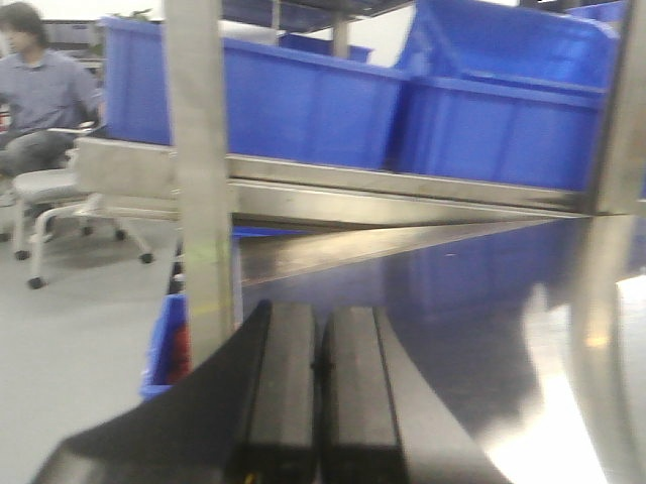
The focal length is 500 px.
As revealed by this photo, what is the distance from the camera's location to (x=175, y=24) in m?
0.567

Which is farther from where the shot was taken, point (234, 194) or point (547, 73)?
point (547, 73)

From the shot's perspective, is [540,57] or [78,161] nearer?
[78,161]

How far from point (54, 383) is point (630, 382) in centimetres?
177.3

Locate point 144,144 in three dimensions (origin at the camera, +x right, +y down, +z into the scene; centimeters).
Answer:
(-22.8, -10.4, 68.6)

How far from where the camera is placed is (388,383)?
86 millimetres

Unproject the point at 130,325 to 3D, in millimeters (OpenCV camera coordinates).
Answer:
(-737, 431, 2043)

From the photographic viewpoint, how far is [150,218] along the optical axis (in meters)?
0.646

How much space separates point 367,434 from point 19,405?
1864 mm

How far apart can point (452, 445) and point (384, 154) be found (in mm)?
797

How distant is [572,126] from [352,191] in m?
0.361

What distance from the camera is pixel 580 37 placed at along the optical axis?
100.6cm

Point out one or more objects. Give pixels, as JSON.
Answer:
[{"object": "seated person", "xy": [40, 91]}]

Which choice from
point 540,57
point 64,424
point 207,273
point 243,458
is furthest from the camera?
point 64,424

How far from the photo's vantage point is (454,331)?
43.3 cm

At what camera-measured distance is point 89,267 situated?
2.562 meters

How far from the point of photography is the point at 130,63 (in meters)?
0.703

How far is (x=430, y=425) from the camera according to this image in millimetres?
74
